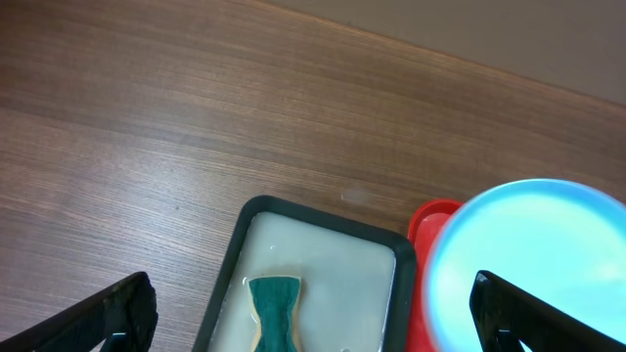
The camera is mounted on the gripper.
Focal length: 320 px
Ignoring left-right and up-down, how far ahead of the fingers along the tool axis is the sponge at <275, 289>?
approx. 0.156 m

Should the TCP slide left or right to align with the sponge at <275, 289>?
left

